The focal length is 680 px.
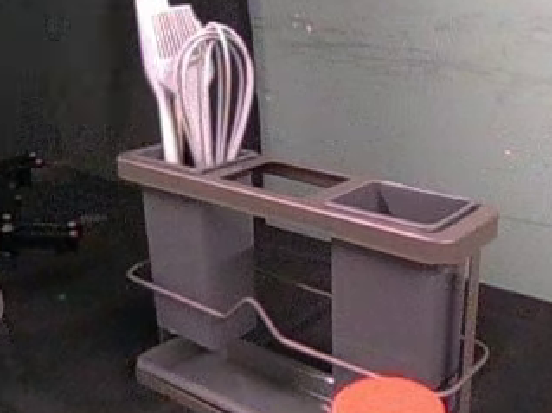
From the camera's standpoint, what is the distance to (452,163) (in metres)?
0.919

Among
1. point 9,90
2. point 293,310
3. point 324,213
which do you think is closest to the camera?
point 324,213

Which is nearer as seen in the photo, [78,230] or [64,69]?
[78,230]

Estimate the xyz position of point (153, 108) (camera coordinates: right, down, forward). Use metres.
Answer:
(-0.180, -0.147, 1.038)

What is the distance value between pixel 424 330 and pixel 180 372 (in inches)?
7.94

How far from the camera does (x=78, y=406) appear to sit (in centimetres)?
45.9

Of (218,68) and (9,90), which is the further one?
(9,90)

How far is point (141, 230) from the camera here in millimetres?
733

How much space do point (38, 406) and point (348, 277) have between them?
0.803 feet

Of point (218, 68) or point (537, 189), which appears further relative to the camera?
point (537, 189)

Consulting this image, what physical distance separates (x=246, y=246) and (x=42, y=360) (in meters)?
0.189

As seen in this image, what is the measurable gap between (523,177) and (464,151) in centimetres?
8.8

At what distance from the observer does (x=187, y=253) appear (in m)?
0.425

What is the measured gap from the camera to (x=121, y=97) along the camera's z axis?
101.0cm

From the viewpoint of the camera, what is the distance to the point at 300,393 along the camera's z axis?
0.439 m

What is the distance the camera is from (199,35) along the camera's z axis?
39.7cm

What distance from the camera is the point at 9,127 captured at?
946 millimetres

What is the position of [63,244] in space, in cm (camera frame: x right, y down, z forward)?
(-14.9, 2.7, 49.7)

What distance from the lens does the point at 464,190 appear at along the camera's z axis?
3.014 feet

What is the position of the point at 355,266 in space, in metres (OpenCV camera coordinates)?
(0.040, 0.030, 0.336)

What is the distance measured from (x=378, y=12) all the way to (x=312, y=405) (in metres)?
0.644

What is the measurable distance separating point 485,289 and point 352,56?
48.7cm

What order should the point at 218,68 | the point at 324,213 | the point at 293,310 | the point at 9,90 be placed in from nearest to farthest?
1. the point at 324,213
2. the point at 218,68
3. the point at 293,310
4. the point at 9,90
